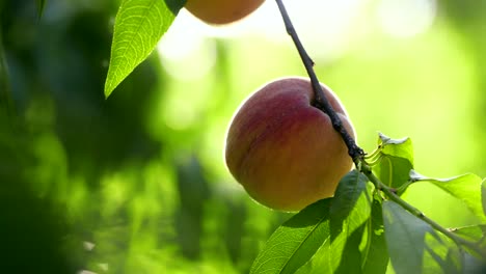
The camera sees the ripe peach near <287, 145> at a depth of 647 millimetres.
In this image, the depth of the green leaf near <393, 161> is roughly 636 millimetres.
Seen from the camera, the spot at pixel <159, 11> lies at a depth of 602 millimetres.
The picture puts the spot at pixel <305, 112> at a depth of 654 millimetres.
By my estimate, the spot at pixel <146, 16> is 602 millimetres from the camera.
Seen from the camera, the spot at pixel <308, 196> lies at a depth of 644 millimetres.
